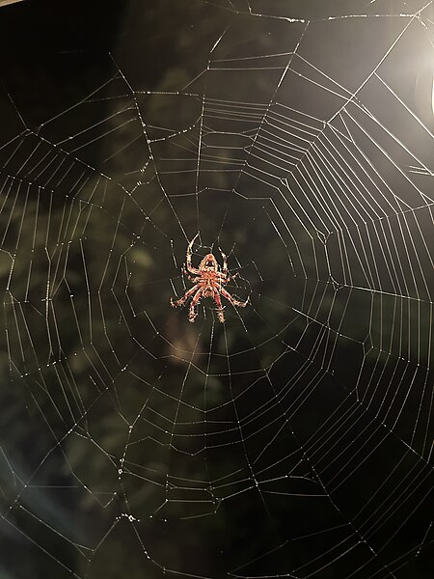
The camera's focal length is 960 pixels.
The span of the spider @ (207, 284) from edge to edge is 0.026 m.
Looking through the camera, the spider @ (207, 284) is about 0.357 m away.
